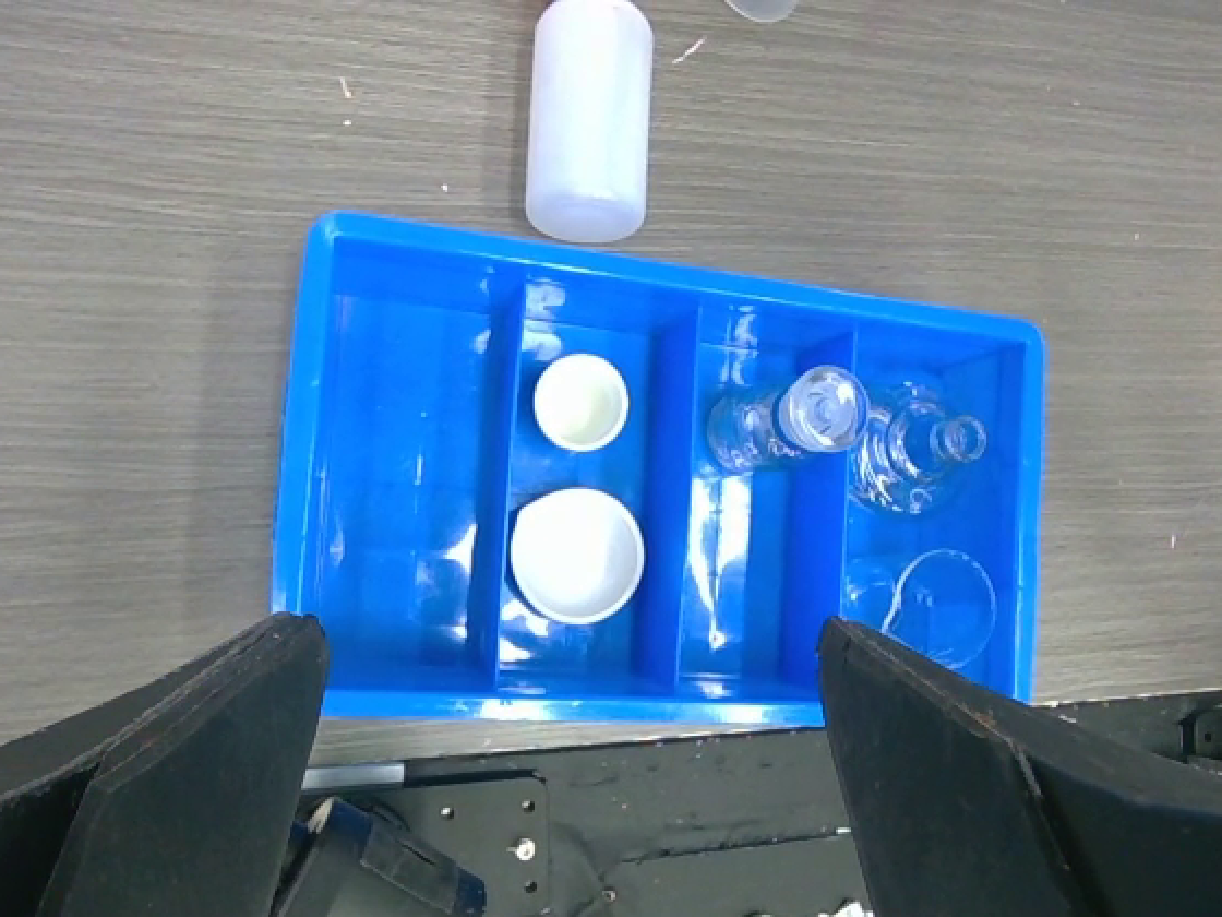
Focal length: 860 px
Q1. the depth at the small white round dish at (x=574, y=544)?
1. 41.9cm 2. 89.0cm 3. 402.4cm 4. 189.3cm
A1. 1

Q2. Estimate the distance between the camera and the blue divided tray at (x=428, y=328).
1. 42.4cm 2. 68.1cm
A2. 1

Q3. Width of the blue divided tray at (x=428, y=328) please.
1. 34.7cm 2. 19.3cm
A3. 2

